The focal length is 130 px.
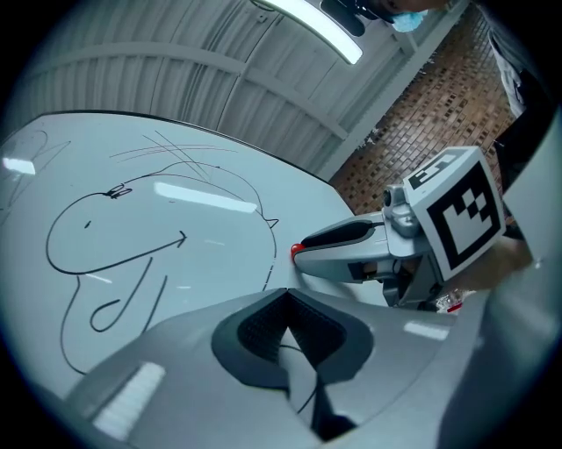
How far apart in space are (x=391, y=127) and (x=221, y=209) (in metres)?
1.649

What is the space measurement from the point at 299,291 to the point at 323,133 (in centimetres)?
185.6

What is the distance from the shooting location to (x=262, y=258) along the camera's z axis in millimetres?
141

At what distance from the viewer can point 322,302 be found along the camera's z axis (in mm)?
76

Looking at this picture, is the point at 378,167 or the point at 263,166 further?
the point at 378,167

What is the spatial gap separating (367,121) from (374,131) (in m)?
0.195

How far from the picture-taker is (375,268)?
98 mm

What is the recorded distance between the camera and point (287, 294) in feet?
0.330

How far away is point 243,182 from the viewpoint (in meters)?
0.214

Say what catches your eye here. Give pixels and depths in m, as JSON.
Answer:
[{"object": "magnet", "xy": [296, 248], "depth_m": 0.166}]

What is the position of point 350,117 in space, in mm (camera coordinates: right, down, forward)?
(847, -1329, 1308)

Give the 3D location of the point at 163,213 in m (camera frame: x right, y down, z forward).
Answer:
(-0.119, -0.010, 0.106)

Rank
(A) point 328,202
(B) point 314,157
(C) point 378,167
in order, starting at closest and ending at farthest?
(A) point 328,202 < (C) point 378,167 < (B) point 314,157

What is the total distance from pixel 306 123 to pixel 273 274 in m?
1.707

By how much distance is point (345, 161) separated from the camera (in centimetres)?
136.9

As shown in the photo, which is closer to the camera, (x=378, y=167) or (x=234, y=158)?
(x=234, y=158)

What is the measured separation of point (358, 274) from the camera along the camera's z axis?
0.344 ft

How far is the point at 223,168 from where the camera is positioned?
209 millimetres
